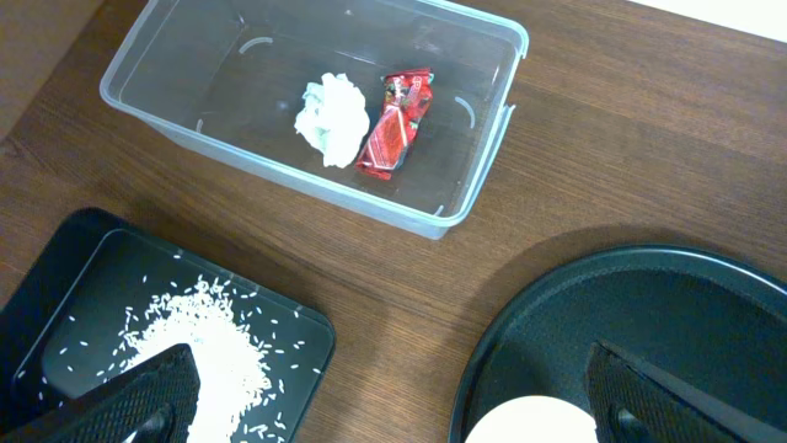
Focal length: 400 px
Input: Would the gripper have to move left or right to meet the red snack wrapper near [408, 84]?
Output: right
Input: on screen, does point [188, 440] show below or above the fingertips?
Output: below
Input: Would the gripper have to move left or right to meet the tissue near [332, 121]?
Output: left
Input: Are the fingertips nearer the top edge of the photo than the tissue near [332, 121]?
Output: no
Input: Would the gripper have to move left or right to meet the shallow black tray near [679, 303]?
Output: right
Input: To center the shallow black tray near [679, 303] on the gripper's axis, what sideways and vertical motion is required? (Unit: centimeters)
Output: 25.4 cm right, 14.7 cm down
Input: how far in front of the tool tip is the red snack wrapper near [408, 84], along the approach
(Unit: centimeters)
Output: 34.6 cm
